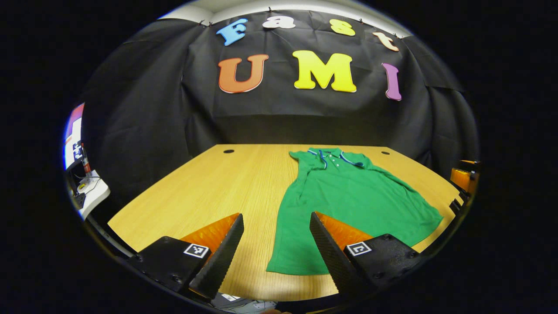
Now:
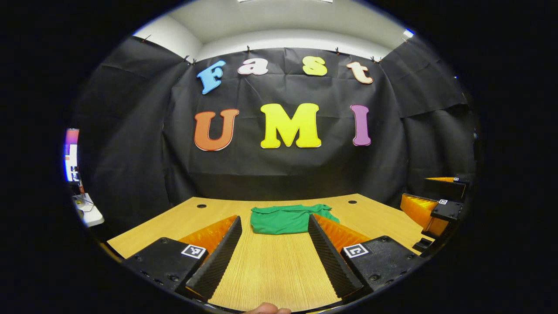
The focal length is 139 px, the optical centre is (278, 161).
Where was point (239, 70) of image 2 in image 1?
[263, 25]
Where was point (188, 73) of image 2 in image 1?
[206, 32]
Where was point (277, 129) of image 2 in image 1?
[312, 72]
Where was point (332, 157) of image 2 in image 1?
[367, 104]
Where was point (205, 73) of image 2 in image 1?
[226, 29]
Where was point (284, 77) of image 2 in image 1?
[314, 32]
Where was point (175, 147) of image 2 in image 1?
[197, 95]
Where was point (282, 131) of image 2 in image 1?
[317, 74]
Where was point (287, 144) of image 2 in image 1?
[323, 86]
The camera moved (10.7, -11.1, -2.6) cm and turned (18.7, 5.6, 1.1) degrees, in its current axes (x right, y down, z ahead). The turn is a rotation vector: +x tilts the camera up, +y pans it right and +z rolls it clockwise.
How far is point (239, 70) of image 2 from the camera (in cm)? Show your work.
Same point in image 1: (263, 25)
Lens distortion: too large to triangulate
Estimated depth: about 76.0 cm
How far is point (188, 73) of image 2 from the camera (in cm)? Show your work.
Same point in image 1: (206, 32)
Lens distortion: too large to triangulate
Estimated depth: about 72.0 cm
